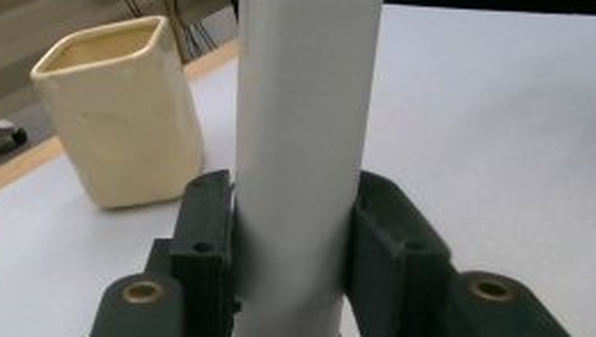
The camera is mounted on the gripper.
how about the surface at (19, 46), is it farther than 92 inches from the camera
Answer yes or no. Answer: No
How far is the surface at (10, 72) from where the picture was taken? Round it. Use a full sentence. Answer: In this image, the depth of the surface at (10, 72) is roughly 51 inches.
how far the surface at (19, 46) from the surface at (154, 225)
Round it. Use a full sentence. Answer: The segment joining the surface at (19, 46) and the surface at (154, 225) has a length of 49 inches.
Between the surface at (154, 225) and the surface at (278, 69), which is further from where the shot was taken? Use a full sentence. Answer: Measured from the camera, the farther of the surface at (278, 69) and the surface at (154, 225) is the surface at (154, 225).
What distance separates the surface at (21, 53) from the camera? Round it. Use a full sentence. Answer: The surface at (21, 53) has a depth from the camera of 52 inches.
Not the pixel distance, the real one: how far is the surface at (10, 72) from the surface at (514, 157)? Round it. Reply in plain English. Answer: Straight-line distance, the surface at (10, 72) to the surface at (514, 157): 54 inches.
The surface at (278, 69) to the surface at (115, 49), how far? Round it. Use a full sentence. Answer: The actual distance between the surface at (278, 69) and the surface at (115, 49) is close to 12 inches.
